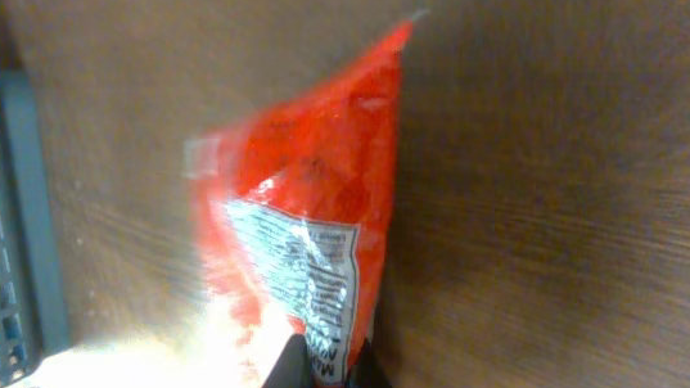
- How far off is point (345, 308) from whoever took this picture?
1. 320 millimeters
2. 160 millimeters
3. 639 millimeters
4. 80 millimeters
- 4. 80 millimeters
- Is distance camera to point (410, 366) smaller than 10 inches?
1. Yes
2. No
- 1. Yes
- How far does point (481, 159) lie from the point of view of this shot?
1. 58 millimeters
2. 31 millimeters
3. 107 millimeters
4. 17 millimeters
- 3. 107 millimeters
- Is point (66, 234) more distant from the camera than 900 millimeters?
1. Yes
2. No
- 2. No
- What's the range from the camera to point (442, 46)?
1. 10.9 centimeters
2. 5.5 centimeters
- 1. 10.9 centimeters
